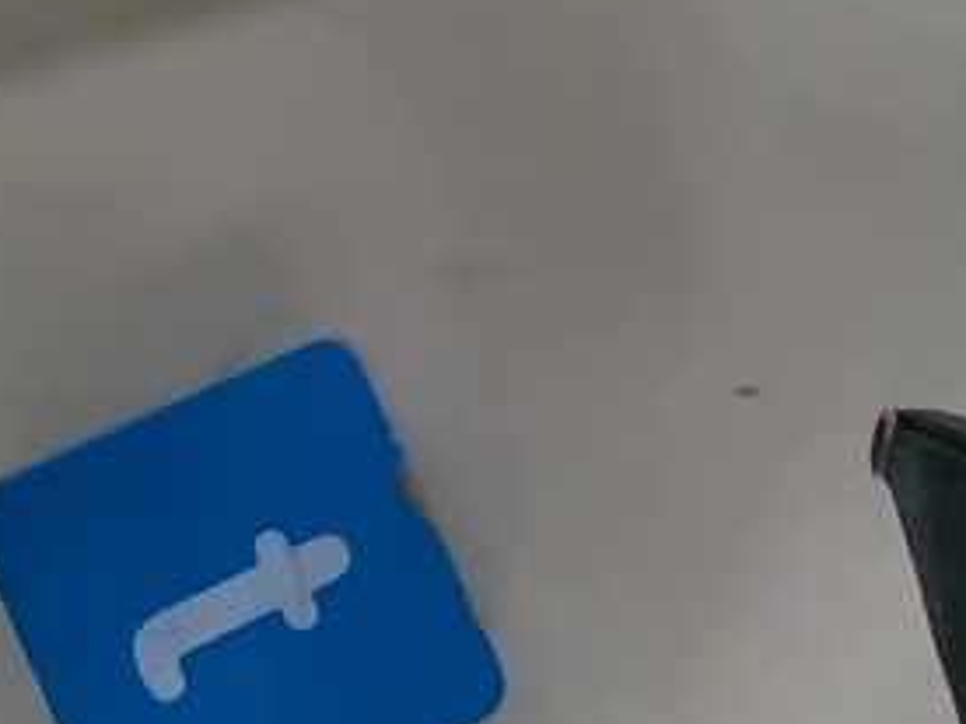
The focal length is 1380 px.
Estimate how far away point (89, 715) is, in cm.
10.5
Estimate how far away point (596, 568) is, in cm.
11.9
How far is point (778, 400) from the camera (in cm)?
12.6
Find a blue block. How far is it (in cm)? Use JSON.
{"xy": [239, 610], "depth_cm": 10.9}
